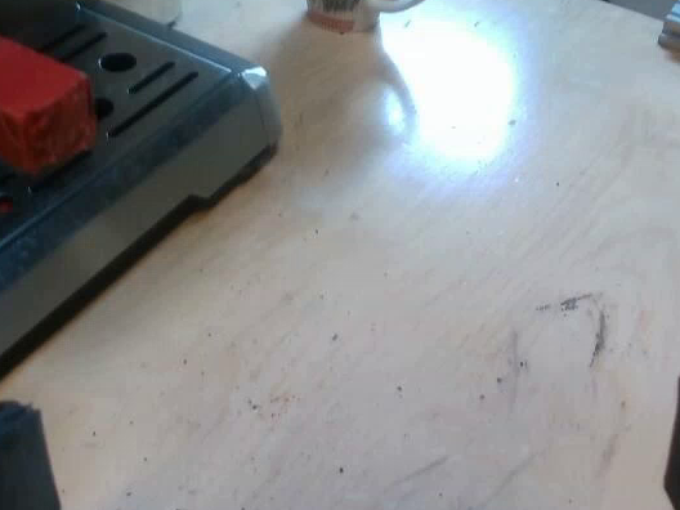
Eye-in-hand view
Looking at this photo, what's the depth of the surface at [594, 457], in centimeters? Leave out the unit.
33.8
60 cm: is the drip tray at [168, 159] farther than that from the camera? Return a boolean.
false
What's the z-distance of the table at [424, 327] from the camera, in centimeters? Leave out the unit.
38.1
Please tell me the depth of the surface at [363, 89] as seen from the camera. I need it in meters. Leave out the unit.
0.513
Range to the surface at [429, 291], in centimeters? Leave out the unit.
39.7
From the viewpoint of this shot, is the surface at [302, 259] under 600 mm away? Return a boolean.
true
